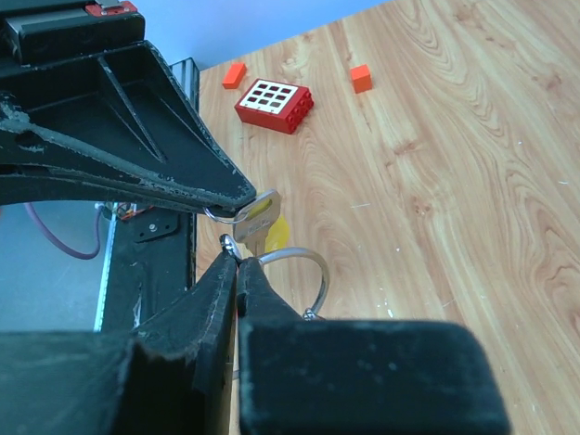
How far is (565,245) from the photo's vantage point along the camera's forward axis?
0.388 meters

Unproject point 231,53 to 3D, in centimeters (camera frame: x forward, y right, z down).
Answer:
(76.4, -11.6, -32.0)

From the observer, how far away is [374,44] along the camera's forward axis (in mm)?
624

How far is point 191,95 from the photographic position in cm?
69.0

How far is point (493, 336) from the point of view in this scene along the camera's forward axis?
36.3cm

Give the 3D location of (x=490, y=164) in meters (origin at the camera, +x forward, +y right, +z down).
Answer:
(0.455, 0.218, -0.058)

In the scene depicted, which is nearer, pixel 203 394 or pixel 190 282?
pixel 203 394

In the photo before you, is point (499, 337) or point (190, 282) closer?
point (499, 337)

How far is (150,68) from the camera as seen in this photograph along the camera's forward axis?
6.39 inches

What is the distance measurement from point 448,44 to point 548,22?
0.120m

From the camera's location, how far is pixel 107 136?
145 millimetres

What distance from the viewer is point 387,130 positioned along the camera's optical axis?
1.717 ft

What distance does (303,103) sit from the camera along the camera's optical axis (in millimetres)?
566

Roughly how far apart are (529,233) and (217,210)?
1.181 feet

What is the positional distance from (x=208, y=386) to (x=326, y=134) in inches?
20.18

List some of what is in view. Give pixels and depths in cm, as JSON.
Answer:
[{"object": "red block", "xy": [274, 104], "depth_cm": 56.5}, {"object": "silver key", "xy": [263, 219], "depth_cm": 16.3}]

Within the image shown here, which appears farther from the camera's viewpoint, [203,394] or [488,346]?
[488,346]
